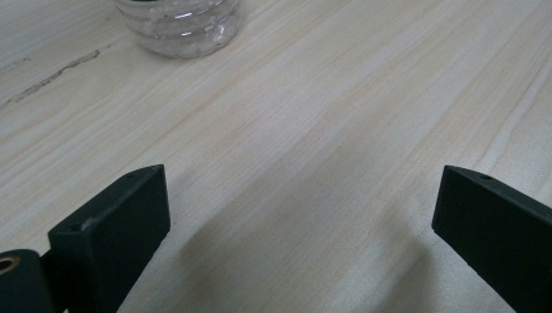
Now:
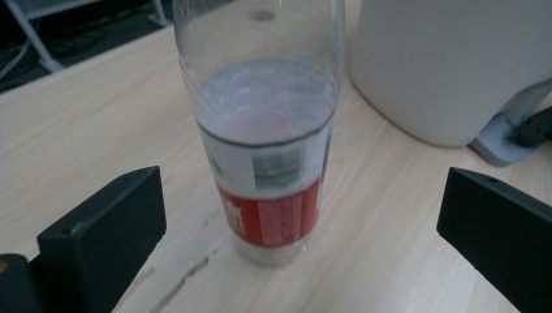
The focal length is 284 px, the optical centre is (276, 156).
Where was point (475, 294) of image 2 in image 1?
[455, 102]
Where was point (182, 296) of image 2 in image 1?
[55, 86]
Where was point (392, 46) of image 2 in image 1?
out of view
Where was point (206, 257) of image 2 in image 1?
[96, 51]
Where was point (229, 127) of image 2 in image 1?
out of view
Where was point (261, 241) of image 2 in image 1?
out of view
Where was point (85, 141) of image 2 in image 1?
out of view
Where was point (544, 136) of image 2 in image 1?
out of view
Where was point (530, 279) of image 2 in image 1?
on the gripper
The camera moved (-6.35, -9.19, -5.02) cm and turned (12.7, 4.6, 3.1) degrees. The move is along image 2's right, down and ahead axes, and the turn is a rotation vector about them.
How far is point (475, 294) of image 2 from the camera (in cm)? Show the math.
Same point in image 1: (455, 102)
Lens distortion: small
Without the rotation = (455, 102) rotated by (-12.7, -4.6, -3.1) degrees = (420, 158)
Disparity in y = 158 - 294 = -136 px
Pixels from centre = 158 - 156 = 2 px
Depth = (focal length × move down - pixels from centre × move ahead) / disparity = (284 × (-9.19) - 2 × (-5.02)) / (-136) = (-2609.96 - (-10.04)) / (-136) = -2599.92 / (-136) = 19.1 cm
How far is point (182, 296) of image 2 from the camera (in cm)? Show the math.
Same point in image 1: (55, 86)
Lens distortion: small
Without the rotation = (55, 86) rotated by (-12.7, -4.6, -3.1) degrees = (20, 161)
Disparity in x = 20 - 182 = -162 px
Pixels from centre = 20 - 276 = -256 px
Depth = (focal length × move right - pixels from centre × move ahead) / disparity = (284 × (-6.35) - (-256) × (-5.02)) / (-162) = (-1803.4 - 1285.12) / (-162) = -3088.52 / (-162) = 19.1 cm
